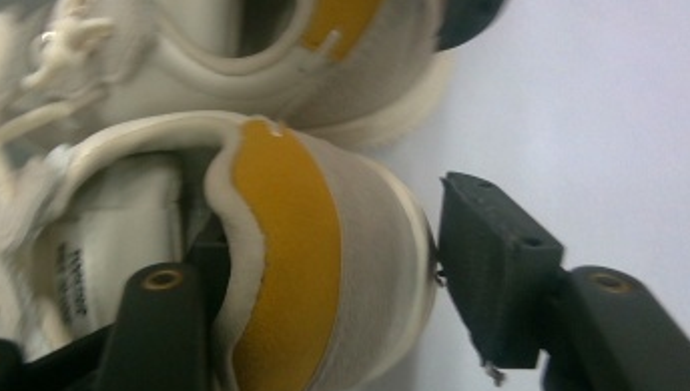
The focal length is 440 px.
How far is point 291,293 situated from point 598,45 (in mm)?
143

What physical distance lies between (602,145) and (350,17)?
10.3 cm

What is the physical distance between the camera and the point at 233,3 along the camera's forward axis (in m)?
0.106

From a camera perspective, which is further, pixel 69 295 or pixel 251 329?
pixel 69 295

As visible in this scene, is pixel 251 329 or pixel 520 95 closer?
pixel 251 329

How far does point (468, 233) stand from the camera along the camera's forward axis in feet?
0.279

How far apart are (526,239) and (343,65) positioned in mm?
50

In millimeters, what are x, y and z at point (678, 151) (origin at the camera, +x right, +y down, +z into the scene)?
(104, -14, 141)

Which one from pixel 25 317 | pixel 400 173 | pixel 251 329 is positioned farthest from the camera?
pixel 400 173

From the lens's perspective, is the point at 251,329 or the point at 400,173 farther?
the point at 400,173

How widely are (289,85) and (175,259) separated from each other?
0.145 ft

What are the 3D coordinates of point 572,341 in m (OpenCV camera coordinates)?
(0.032, 0.021, 0.064)

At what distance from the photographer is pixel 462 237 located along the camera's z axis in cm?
8.7

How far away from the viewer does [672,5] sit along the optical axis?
0.153 m

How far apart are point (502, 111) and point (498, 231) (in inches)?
3.53

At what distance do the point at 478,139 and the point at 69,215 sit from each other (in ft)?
0.405

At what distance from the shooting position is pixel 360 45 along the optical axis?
0.298 feet

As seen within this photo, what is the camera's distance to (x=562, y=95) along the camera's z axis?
151mm

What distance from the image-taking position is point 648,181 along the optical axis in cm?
14.0

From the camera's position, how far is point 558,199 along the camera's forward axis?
0.143 meters

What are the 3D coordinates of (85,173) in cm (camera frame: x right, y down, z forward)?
(-5.5, -0.5, 8.8)

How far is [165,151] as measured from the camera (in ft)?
0.303

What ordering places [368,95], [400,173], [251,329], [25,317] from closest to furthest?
[251,329] < [25,317] < [368,95] < [400,173]
